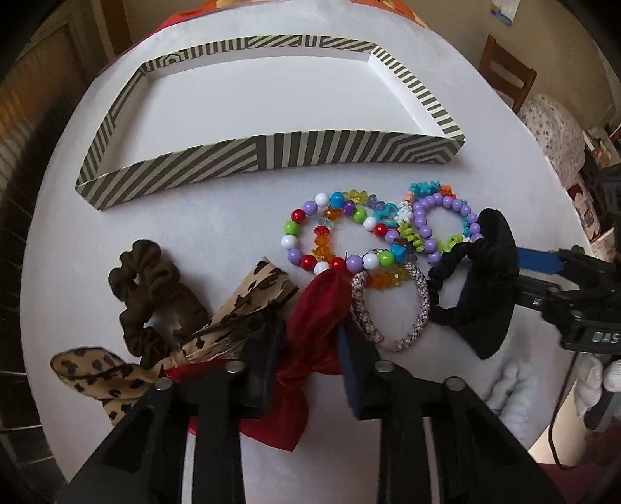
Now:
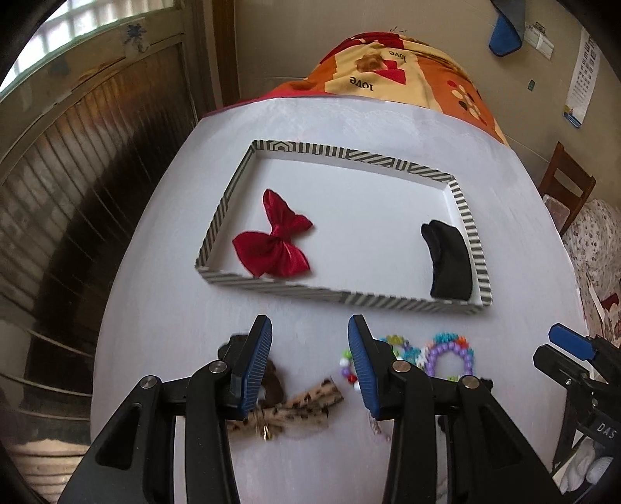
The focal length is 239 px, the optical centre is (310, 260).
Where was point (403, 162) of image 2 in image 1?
[313, 37]
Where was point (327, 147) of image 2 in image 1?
[222, 43]
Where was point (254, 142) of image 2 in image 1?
[143, 64]
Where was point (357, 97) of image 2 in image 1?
[252, 4]
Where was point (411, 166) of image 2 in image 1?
[323, 40]
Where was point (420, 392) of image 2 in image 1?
on the gripper
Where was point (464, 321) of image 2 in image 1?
[438, 171]
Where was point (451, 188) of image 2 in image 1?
[376, 55]
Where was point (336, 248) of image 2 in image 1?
[246, 119]
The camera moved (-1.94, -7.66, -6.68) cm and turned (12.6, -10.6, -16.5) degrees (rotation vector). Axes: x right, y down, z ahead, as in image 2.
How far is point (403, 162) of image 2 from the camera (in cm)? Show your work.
Match in image 1: (313, 37)
Lens distortion: too large to triangulate
Estimated depth: about 32.9 cm
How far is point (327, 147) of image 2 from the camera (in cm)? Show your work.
Match in image 1: (222, 43)
Lens distortion: too large to triangulate
Estimated depth: about 33.0 cm
